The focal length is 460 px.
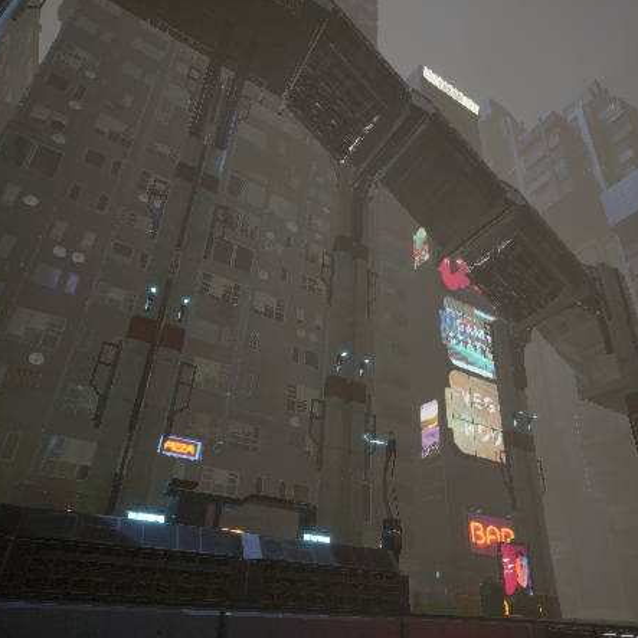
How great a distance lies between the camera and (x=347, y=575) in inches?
562

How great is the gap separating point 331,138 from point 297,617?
75.4ft

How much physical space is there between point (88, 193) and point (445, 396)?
27.3 meters

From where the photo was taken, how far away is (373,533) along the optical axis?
3145cm

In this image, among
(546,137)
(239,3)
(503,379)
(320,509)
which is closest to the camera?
(320,509)

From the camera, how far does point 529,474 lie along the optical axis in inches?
1043

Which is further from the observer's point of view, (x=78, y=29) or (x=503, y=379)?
(x=78, y=29)

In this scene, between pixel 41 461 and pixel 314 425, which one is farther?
pixel 314 425

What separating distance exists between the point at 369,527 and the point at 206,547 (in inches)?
599

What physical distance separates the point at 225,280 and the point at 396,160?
1285 cm

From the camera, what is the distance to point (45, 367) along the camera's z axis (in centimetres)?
2266

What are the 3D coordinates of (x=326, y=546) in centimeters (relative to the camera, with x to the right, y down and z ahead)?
(25, 771, 1485)

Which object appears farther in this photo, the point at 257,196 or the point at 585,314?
the point at 257,196

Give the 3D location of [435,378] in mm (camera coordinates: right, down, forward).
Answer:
(9104, 4706, 35370)

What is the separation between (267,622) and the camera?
11927 mm

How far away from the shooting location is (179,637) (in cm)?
1083

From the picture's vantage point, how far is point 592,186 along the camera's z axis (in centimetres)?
6847

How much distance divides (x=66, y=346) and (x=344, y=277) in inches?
586

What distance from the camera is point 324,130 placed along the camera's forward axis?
26278 mm

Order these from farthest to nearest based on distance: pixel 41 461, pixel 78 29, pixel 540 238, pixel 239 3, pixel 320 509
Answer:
pixel 78 29, pixel 540 238, pixel 239 3, pixel 41 461, pixel 320 509

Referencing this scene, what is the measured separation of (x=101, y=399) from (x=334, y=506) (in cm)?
1037

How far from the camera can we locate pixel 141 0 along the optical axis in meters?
24.7

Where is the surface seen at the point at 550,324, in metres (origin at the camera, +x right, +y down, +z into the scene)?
(15.36, 0.48, 30.23)
